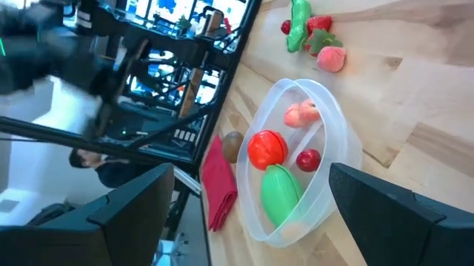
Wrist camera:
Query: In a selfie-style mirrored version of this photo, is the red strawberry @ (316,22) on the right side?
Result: no
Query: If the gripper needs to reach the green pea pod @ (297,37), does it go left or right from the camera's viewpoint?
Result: right
